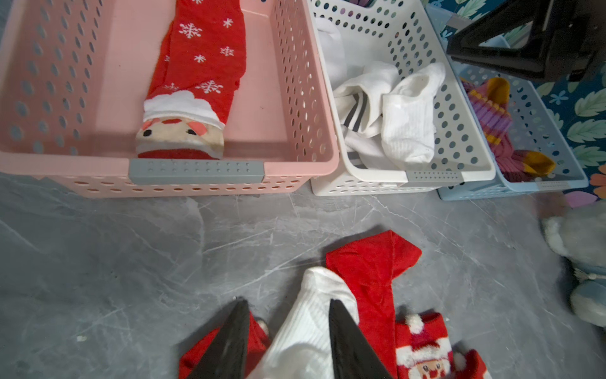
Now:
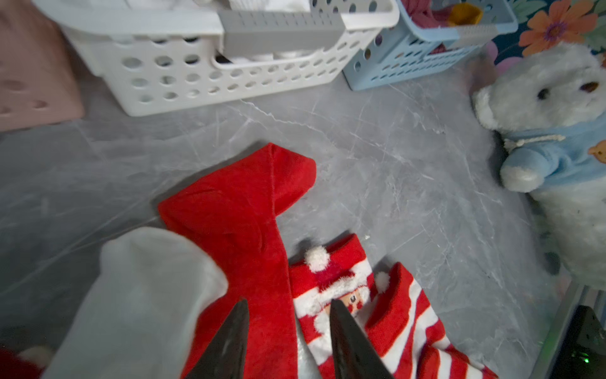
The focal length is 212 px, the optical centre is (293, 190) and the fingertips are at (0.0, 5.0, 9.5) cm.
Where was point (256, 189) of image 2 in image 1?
[381, 261]
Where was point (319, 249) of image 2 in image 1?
[417, 316]
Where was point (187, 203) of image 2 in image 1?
[343, 258]
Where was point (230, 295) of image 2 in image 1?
[359, 329]
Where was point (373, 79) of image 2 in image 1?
[461, 197]
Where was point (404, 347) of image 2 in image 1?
out of view
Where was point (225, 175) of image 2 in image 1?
[364, 246]
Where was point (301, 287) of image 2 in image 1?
[400, 341]
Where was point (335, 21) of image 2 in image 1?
[458, 176]
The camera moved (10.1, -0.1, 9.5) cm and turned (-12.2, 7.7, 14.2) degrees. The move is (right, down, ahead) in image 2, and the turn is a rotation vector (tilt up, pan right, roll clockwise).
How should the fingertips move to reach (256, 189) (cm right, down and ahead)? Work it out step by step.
In image 1: (381, 261)
Lens distortion: small
Without the rotation = (381, 261) rotated by (12.2, -7.7, -14.2) degrees = (355, 194)
Disparity in x = 355 - 256 = 99 px
Pixels from centre = 355 - 293 = 62 px
Depth = (focal length · move right - pixels from centre · move ahead) / disparity = (212 · 10.1 - 62 · 9.5) / 99 = (2141.2 - 589) / 99 = 1552.2 / 99 = 15.7 cm
Right of the camera = (x - centre x) · depth / focal length = (256 - 293) · 15.7 / 212 = -2.7 cm
Down from the camera = (y - centre y) · depth / focal length = (189 - 190) · 15.7 / 212 = -0.1 cm
From the fingertips = (right, down, depth) - fingertips = (-2.7, -0.1, 15.7) - (0.0, 5.0, 9.5) = (-2.7, -5.1, 6.2) cm
Between the fingers? no
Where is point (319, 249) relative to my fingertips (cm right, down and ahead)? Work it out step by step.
In image 1: (417, 316)
Lens distortion: small
Without the rotation = (417, 316) rotated by (12.2, -7.7, -14.2) degrees = (391, 230)
Disparity in x = 391 - 319 = 72 px
Pixels from centre = 391 - 293 = 98 px
Depth = (focal length · move right - pixels from centre · move ahead) / disparity = (212 · 10.1 - 98 · 9.5) / 72 = (2141.2 - 931) / 72 = 1210.2 / 72 = 16.8 cm
Right of the camera ≈ 2.1 cm
Down from the camera ≈ 4.3 cm
From the fingertips = (right, down, depth) - fingertips = (2.1, 4.3, 16.8) - (0.0, 5.0, 9.5) = (2.1, -0.7, 7.3) cm
Between the fingers? no
